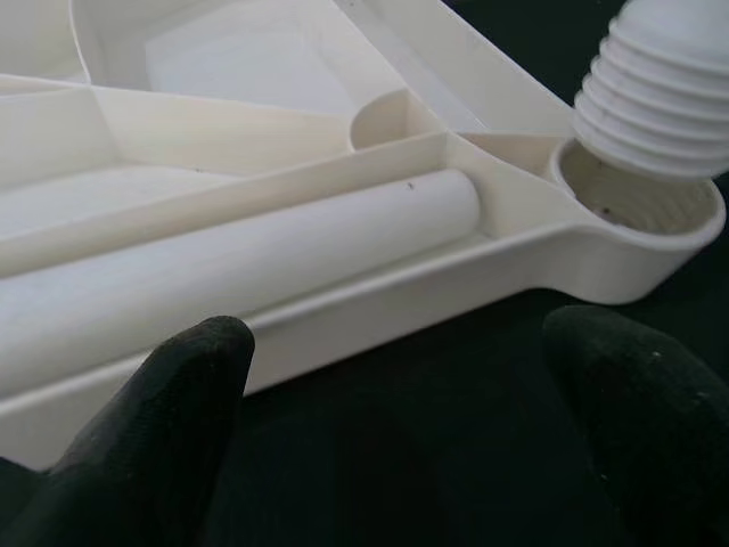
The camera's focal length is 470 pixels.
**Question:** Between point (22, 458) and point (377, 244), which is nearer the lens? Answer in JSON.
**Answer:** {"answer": "point (22, 458)"}

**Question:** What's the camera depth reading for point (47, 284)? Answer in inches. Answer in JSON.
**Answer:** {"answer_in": 5}

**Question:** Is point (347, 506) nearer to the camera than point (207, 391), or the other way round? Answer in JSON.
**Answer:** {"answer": "point (207, 391)"}

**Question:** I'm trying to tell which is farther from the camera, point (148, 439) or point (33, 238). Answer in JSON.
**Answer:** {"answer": "point (33, 238)"}

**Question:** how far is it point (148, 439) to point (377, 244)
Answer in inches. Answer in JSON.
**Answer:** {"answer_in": 4}

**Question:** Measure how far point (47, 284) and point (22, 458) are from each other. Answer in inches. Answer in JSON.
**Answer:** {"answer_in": 2}

